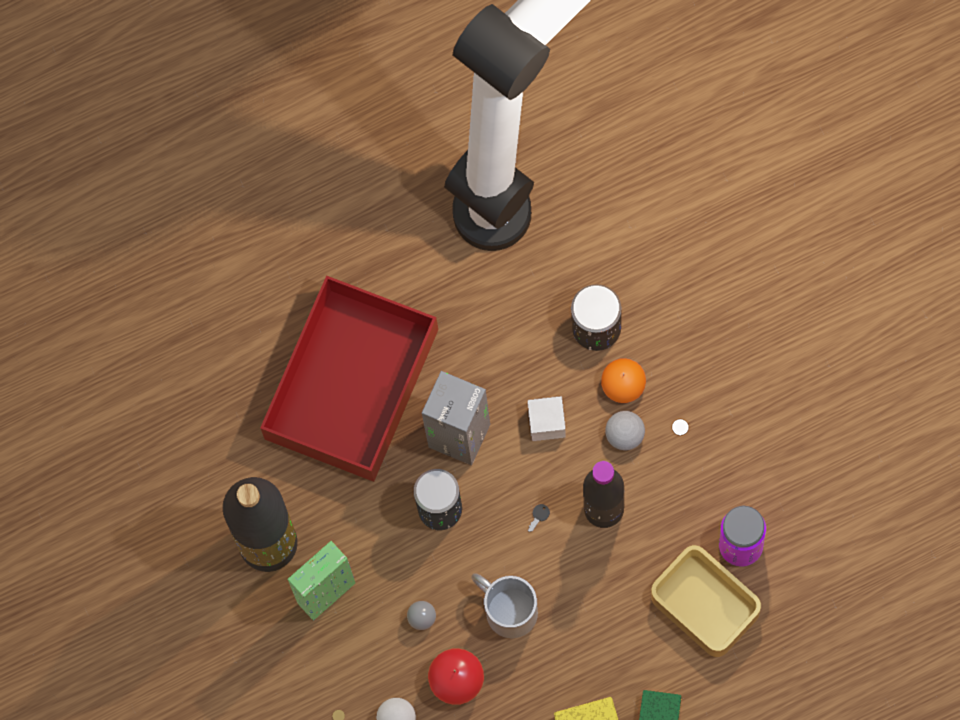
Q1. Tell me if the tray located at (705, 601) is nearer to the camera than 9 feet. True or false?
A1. False.

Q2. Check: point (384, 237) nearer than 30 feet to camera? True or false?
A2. True.

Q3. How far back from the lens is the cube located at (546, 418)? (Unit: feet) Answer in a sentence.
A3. The depth at the cube located at (546, 418) is 18.1 feet.

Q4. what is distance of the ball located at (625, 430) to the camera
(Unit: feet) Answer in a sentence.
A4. The ball located at (625, 430) appears at a camera distance of 18.0 feet.

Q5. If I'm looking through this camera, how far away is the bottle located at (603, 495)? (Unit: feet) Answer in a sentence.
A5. The distance between the lens and the bottle located at (603, 495) is 17.6 feet.

